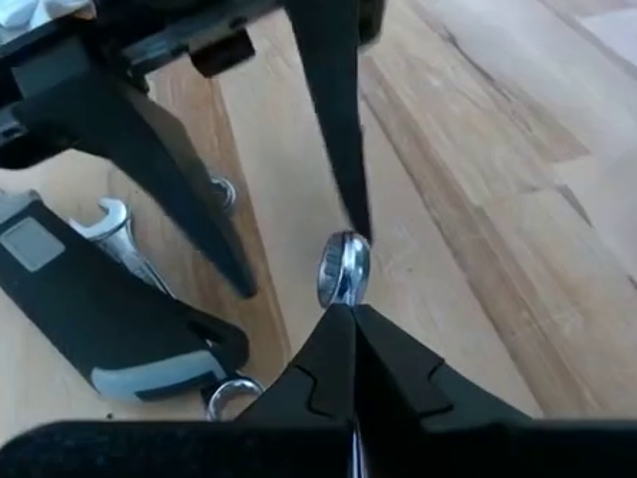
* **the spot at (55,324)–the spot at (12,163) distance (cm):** 6.4
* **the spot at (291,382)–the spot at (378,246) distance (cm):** 11.8
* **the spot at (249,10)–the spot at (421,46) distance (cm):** 15.9
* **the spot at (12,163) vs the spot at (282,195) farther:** spot at (282,195)
